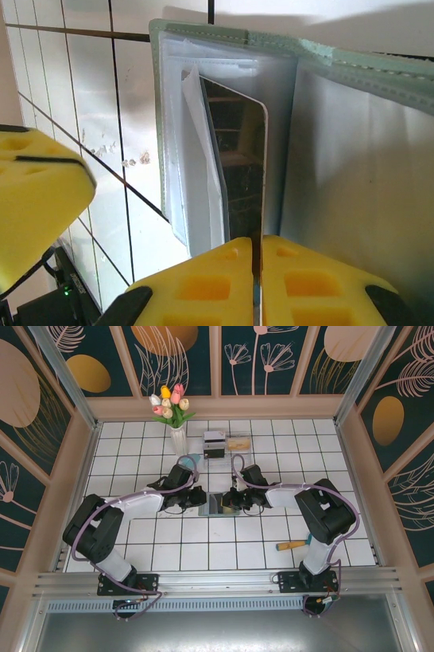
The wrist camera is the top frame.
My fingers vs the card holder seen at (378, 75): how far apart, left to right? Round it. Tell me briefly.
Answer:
1 in to the right.
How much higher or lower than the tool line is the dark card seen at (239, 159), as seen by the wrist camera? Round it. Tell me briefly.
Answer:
That's 1 in up, gripper frame.
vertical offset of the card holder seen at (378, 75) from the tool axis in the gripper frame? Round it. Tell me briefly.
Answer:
It's 2 in up.
